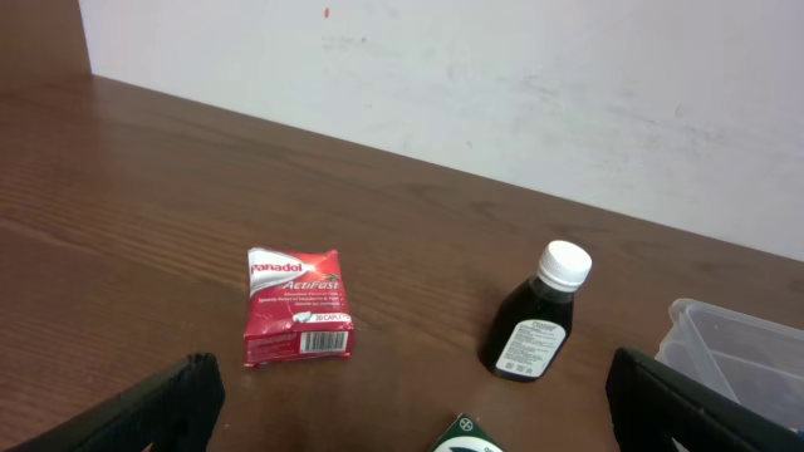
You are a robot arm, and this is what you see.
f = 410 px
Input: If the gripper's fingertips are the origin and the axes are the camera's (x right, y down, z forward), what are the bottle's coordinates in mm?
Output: (87, 33, 181)
